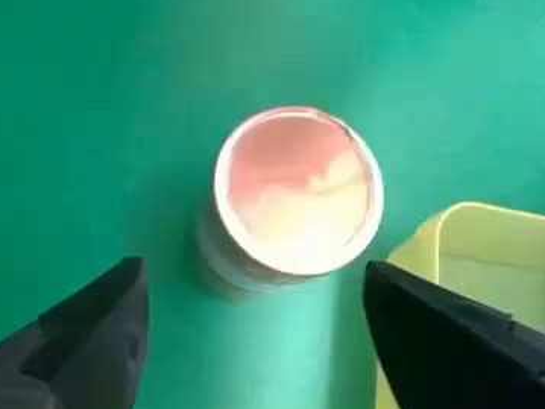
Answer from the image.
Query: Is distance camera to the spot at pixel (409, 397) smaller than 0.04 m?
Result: no
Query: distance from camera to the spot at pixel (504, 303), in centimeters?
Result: The spot at pixel (504, 303) sits about 29.7 cm away.
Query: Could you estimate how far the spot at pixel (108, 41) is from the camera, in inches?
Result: Roughly 11.2 in.
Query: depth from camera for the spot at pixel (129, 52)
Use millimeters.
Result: Its depth is about 285 mm.
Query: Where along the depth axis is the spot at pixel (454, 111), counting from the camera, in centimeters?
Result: Close to 32.8 cm.
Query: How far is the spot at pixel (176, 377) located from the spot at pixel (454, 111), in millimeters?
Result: Around 235 mm.
